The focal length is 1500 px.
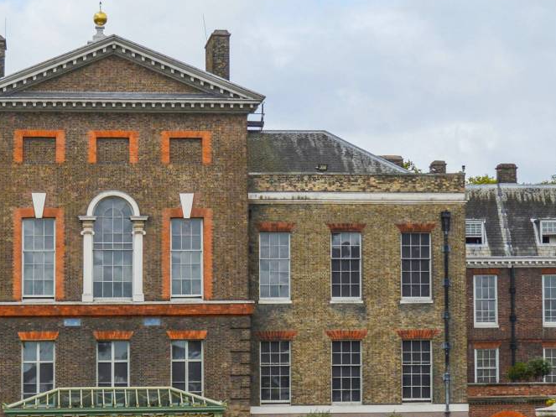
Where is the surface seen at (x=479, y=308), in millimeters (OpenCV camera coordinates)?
(7282, 3625, 54277)

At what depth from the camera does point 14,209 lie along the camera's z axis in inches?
1812

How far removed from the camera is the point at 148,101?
45801 millimetres

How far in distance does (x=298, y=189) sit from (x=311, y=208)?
0.71 metres

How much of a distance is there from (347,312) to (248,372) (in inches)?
142

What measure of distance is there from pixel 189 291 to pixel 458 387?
8.77m

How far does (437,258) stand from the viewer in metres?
46.8

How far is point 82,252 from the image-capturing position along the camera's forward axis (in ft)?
150

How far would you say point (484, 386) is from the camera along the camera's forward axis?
51764mm

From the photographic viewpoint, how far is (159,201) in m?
46.1

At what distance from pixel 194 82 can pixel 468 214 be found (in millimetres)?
14255

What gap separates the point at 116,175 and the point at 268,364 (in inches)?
289

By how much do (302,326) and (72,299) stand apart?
6929mm

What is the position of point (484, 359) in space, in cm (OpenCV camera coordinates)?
(742, 546, 5392)

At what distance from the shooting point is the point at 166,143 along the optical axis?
46208 mm

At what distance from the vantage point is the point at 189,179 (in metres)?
46.2

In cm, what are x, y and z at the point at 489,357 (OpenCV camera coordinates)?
(760, 540, 5387)

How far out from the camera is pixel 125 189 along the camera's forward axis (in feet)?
151
